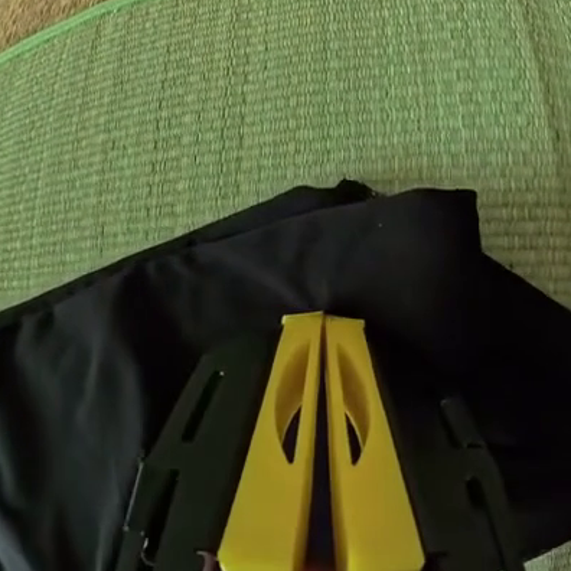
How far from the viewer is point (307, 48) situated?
22.5cm

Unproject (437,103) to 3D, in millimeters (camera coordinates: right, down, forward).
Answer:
(80, -101, 199)

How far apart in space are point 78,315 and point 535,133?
28.3 centimetres

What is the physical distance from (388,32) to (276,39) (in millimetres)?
69

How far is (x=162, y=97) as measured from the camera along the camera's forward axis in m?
0.250

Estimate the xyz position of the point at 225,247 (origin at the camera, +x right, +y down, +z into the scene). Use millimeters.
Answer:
(-31, -20, 209)

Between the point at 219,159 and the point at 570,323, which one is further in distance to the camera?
the point at 219,159

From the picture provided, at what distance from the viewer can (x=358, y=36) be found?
0.218m

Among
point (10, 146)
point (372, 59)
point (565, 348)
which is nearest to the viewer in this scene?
point (565, 348)

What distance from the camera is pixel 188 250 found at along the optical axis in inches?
8.61

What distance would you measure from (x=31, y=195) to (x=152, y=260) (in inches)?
5.43

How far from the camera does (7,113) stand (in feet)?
0.978

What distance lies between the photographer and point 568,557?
148 millimetres

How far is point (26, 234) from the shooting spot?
0.271 meters

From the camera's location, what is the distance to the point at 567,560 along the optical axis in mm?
148

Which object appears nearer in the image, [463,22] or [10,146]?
[463,22]

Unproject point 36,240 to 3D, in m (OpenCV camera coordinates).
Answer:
(-0.181, -0.036, 0.267)

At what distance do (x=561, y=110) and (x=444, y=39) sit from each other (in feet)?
0.255

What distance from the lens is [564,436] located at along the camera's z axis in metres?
0.148

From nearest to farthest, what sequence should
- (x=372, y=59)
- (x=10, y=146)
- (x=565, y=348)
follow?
(x=565, y=348), (x=372, y=59), (x=10, y=146)

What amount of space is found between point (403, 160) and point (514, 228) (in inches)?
2.63

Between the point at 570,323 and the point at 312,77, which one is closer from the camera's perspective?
the point at 570,323
